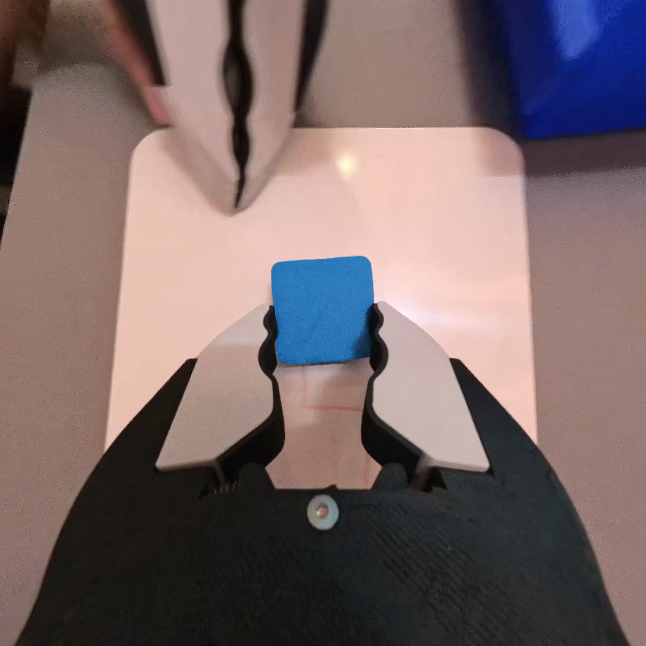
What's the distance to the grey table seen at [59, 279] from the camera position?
16.0 centimetres
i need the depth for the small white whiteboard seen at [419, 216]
15.6 centimetres
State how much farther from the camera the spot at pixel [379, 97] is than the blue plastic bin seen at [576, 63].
5.8 centimetres
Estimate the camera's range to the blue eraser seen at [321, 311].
13.1 centimetres
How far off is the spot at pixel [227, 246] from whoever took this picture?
15.8 centimetres
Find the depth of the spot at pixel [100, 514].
5.3 centimetres
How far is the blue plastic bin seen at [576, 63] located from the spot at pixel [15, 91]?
32.4 centimetres
